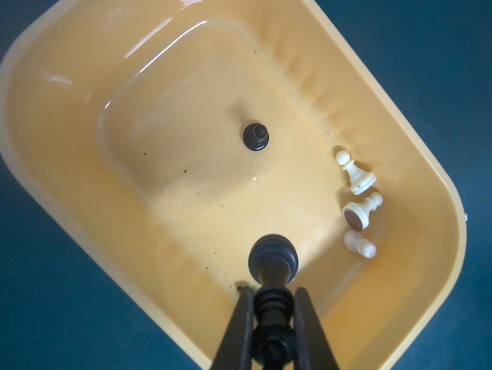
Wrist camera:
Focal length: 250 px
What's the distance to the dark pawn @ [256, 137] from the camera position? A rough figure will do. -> about 18 cm
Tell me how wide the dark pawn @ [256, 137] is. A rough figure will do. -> about 2 cm
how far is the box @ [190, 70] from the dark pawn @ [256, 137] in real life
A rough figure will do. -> about 7 cm
